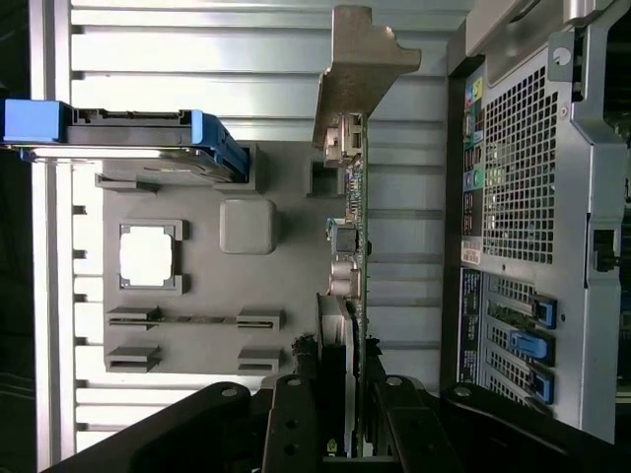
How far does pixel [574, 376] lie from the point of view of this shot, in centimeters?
18.8 centimeters
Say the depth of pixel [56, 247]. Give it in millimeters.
349 millimeters
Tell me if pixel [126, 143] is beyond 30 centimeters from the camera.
nope
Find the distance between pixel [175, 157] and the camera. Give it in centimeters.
19.8 centimeters
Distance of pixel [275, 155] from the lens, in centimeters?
33.8 centimeters
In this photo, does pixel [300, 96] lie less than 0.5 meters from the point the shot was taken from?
yep
